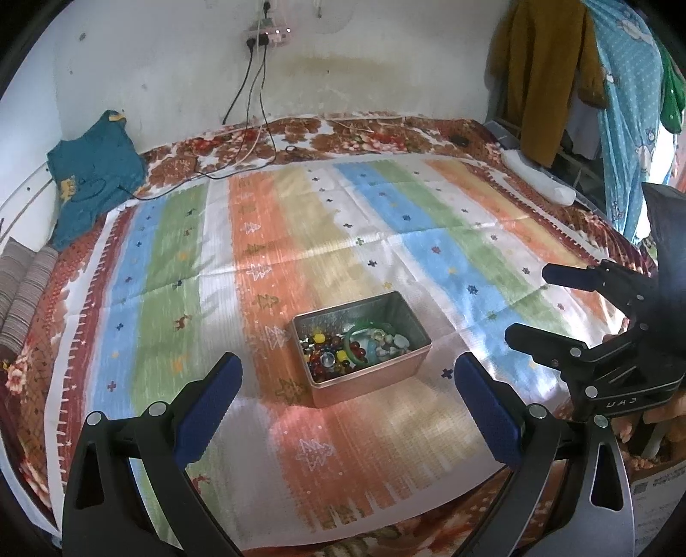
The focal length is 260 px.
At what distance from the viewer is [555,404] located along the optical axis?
10.49 inches

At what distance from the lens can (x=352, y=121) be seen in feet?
3.108

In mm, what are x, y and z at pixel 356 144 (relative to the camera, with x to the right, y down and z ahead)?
(33, -515, 886)

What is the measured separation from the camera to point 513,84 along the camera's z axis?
2.632ft

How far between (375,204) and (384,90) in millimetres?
767

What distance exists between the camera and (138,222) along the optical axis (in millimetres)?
511

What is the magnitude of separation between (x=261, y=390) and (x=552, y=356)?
11.46 inches

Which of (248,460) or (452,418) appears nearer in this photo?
(248,460)

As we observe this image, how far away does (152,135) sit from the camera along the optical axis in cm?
73.4

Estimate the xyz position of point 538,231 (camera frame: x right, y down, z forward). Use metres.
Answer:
(0.565, -0.152, 0.622)

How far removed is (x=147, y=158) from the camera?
71.1 centimetres

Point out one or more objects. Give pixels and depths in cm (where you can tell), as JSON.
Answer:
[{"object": "open rectangular metal tin", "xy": [368, 385], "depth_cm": 28.2}, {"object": "green bangle", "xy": [358, 342]}, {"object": "striped mat", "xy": [428, 239], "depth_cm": 52.3}]

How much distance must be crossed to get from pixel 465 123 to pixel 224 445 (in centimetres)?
145.0

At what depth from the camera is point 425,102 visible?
1.031 m

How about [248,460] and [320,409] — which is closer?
[248,460]

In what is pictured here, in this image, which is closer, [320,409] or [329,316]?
[320,409]

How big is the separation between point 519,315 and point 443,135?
0.968 m

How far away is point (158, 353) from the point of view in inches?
11.75
